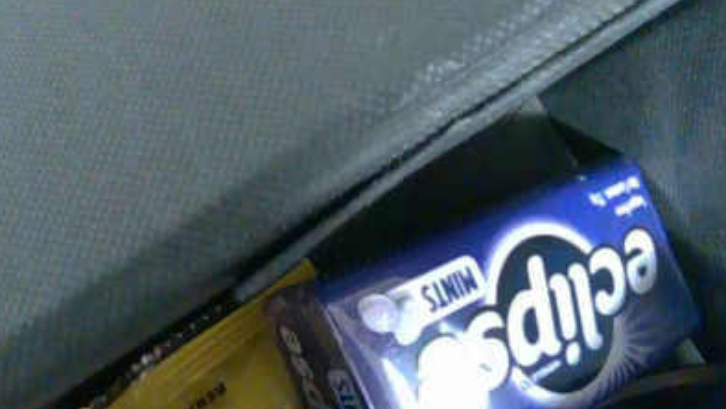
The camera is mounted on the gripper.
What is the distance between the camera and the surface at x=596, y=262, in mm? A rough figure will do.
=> 102
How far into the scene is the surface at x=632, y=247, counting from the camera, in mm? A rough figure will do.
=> 105
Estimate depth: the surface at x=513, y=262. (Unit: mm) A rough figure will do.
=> 97
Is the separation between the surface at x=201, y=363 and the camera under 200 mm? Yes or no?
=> yes
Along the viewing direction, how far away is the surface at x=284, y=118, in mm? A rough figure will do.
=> 68
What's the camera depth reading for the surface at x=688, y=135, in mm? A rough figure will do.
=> 105
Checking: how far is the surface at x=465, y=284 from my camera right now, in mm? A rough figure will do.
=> 94
